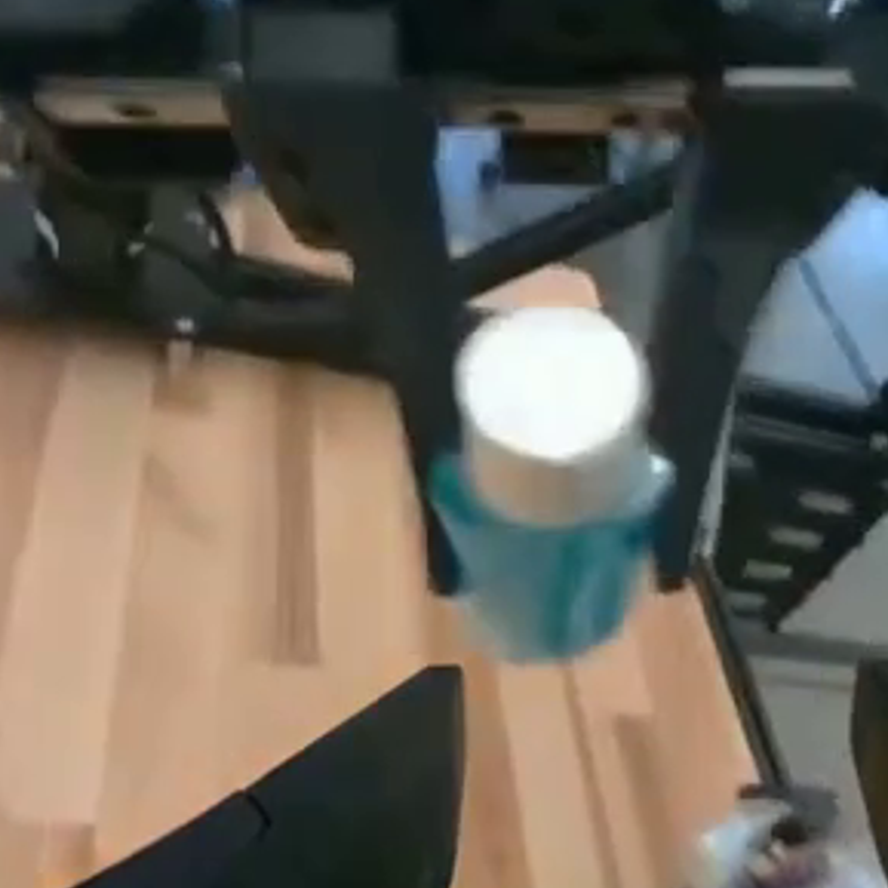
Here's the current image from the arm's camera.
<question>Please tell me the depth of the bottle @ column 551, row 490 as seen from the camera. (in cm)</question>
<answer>About 12.1 cm.</answer>
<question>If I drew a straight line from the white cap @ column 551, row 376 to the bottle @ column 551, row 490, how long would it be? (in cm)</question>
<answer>About 1.4 cm.</answer>
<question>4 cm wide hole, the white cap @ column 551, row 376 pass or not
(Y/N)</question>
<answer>Y.</answer>
